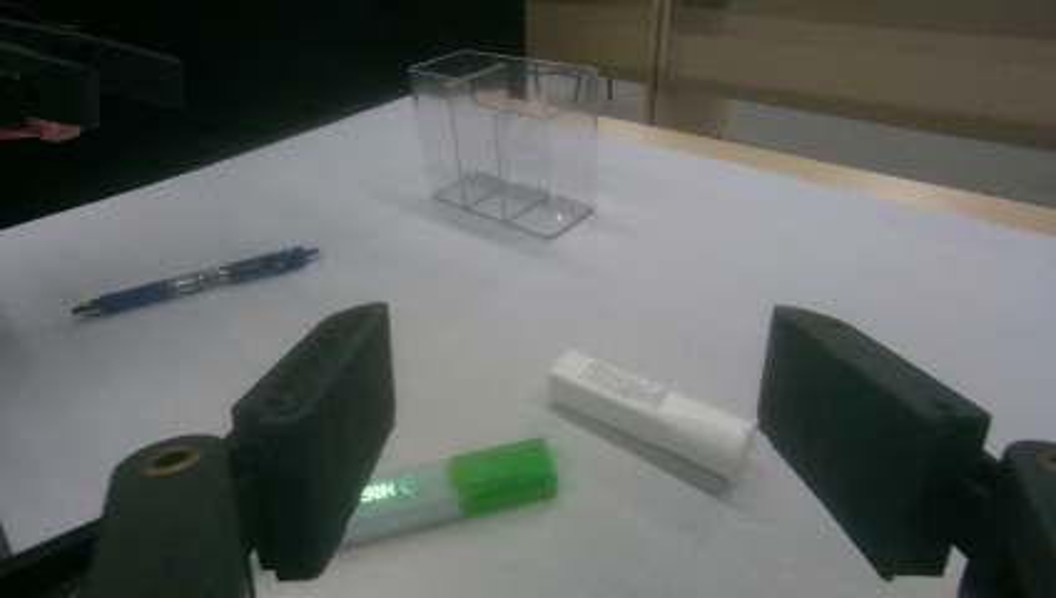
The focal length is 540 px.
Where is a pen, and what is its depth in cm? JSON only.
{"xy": [280, 262], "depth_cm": 36.2}
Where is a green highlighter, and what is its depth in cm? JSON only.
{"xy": [417, 497], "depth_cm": 20.5}
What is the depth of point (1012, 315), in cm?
29.1
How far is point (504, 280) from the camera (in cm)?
34.3
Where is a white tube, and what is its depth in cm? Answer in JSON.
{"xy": [683, 427], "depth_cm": 21.6}
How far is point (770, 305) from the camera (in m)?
0.31
